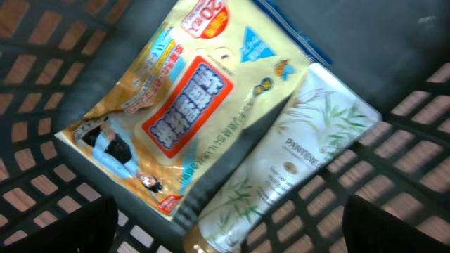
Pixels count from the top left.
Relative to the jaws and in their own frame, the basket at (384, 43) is 14.2 centimeters right, 5.1 centimeters up and 14.3 centimeters forward.
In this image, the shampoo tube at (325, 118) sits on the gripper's right.
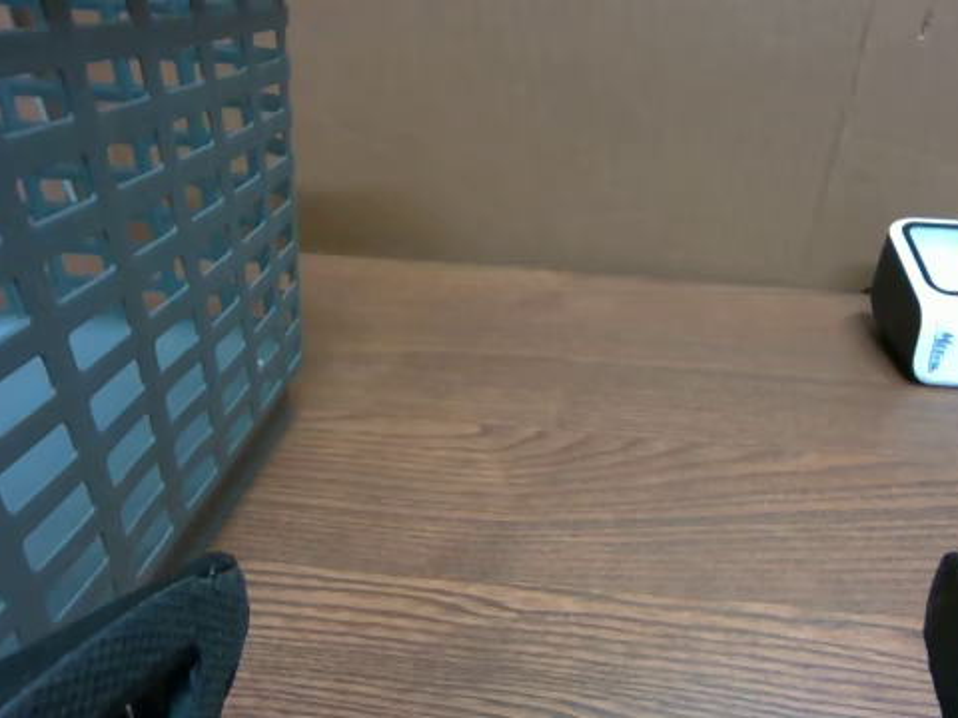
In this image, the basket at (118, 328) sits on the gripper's left.
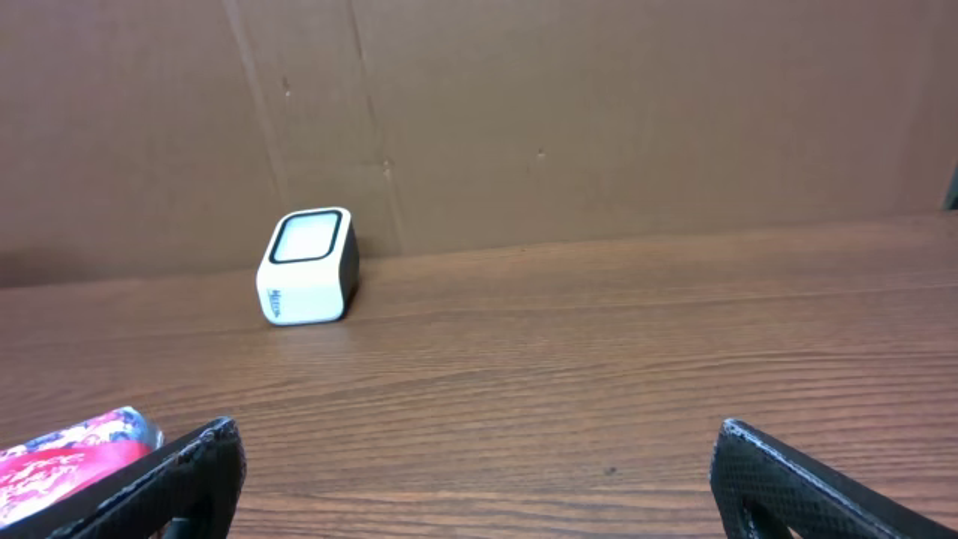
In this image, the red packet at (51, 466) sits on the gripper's left.
